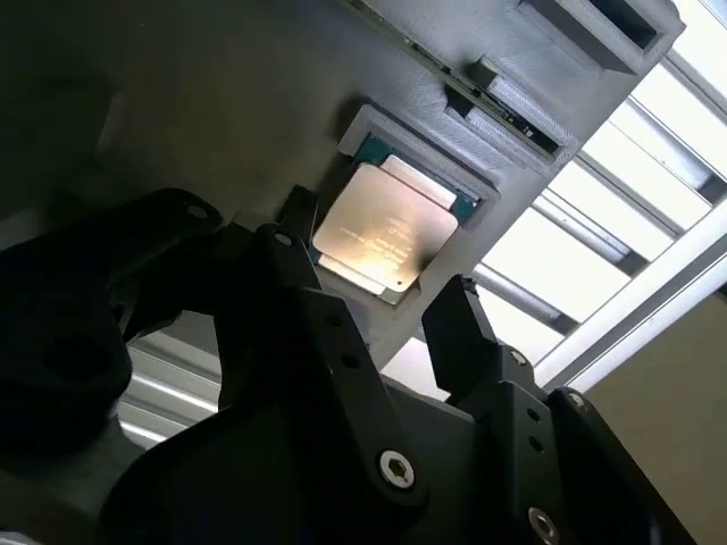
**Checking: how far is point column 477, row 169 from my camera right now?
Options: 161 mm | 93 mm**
161 mm

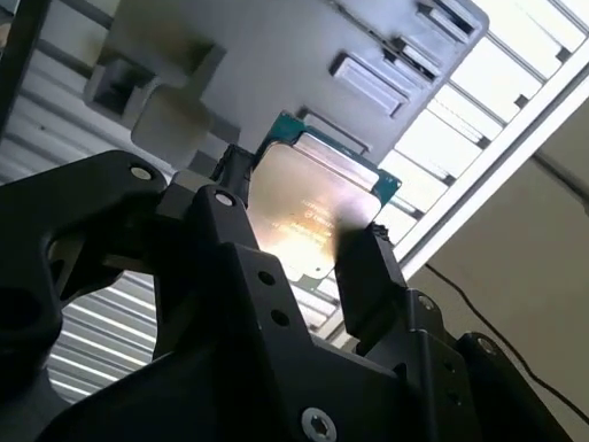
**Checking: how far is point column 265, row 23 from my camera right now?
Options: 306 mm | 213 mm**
306 mm

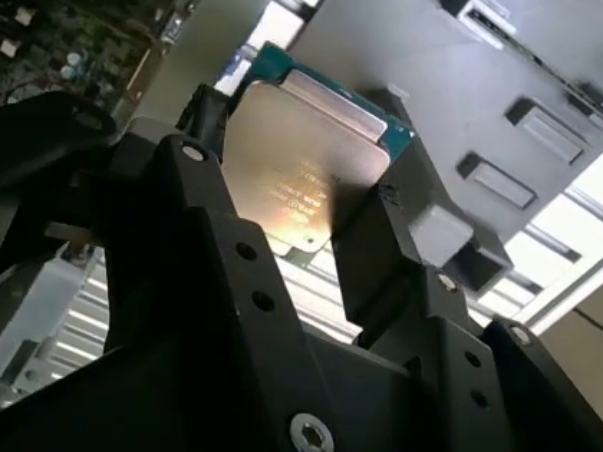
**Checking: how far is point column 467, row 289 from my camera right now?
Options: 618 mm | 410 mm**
410 mm

